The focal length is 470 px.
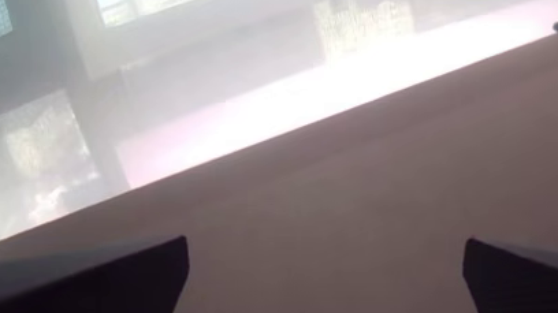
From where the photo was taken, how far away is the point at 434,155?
1.246 ft

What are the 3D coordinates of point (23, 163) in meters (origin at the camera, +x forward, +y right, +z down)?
(0.635, -0.384, 0.015)

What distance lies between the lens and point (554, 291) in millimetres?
68

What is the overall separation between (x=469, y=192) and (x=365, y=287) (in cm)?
11.3

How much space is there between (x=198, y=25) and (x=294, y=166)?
31.8cm

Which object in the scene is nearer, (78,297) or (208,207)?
(78,297)

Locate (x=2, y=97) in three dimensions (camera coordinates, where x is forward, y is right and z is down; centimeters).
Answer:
(59.8, -40.5, -7.9)

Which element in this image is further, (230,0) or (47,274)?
(230,0)

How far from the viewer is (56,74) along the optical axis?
0.614 metres

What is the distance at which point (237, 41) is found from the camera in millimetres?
671

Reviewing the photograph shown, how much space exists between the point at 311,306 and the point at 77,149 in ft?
1.683

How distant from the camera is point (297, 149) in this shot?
1.532ft

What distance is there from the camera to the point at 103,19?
0.609 metres

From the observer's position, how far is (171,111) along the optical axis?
26.68 inches

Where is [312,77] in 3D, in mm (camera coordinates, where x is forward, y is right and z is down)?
(719, 51, -122)

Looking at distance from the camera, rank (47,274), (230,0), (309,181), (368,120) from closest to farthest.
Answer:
(47,274)
(309,181)
(368,120)
(230,0)

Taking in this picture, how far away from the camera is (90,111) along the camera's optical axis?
64.4 cm

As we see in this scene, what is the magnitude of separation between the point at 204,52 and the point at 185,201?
0.302 m

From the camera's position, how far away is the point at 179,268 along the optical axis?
4.12 inches

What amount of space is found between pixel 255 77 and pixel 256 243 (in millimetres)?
401

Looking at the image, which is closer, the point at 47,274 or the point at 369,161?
the point at 47,274

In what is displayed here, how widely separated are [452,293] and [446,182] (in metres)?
0.118

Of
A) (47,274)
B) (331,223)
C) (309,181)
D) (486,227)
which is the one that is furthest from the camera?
(309,181)
